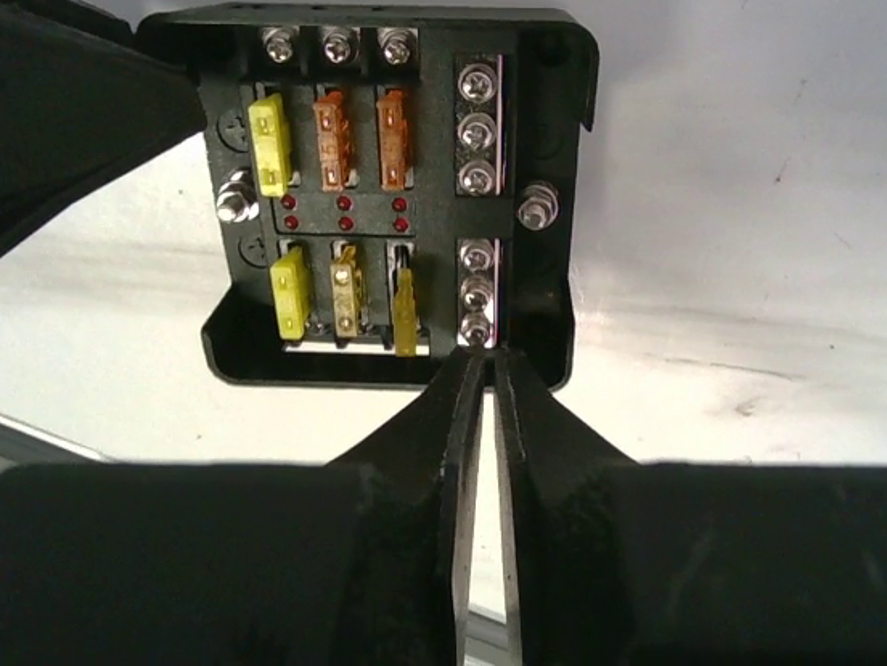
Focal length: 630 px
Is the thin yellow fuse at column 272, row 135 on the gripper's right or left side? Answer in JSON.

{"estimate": "left"}

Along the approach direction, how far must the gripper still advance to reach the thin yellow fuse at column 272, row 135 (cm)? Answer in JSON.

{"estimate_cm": 2.2}

